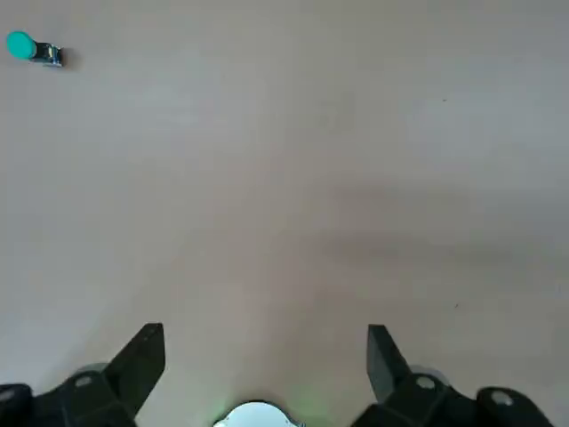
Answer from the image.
[request] How far is point <320, 221> from me, looking through this camera?
[reply] ~64.7 cm.
[request] How far is point <408, 292> from me, looking through this camera?
[reply] ~67.9 cm.
[request] How far is point <262, 390> from me, looking through this camera?
[reply] ~72.6 cm.
[request] How far is point <515, 317> from me, looking through this camera?
[reply] ~69.2 cm.
[request] How far is point <450, 261> from me, looking through this camera?
[reply] ~66.6 cm.
[request] How far is point <257, 243> from me, looking through this camera?
[reply] ~65.6 cm.
